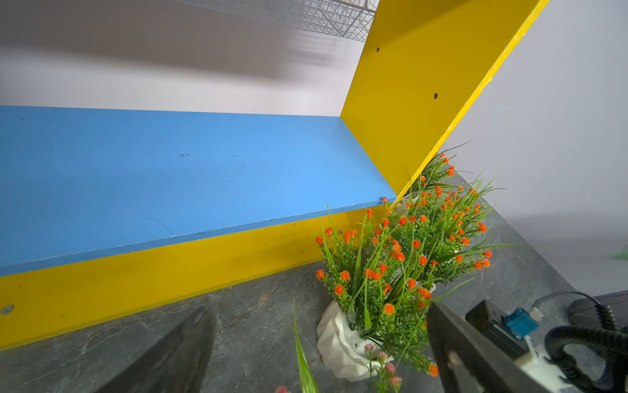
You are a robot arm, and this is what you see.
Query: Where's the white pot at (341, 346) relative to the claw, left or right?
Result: Right
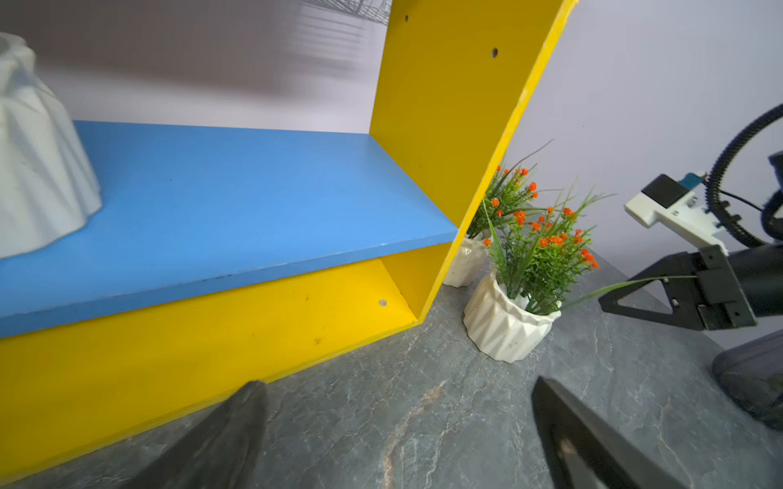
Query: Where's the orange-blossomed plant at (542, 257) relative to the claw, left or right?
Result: Right
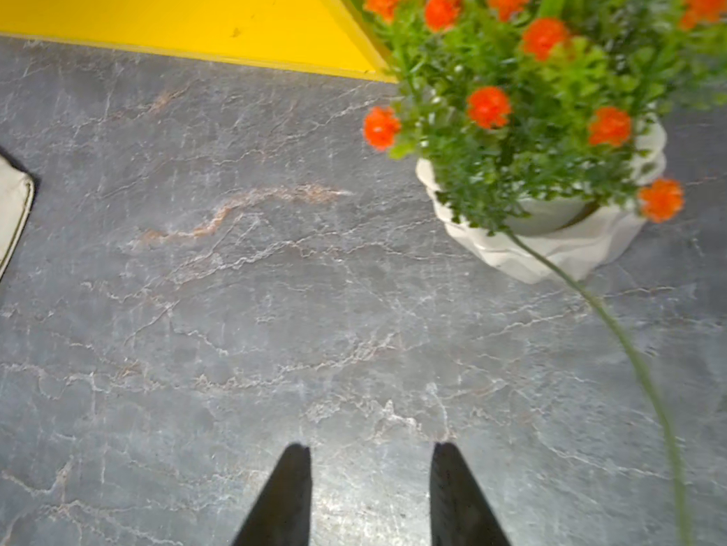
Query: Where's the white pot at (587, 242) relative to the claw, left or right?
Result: Right
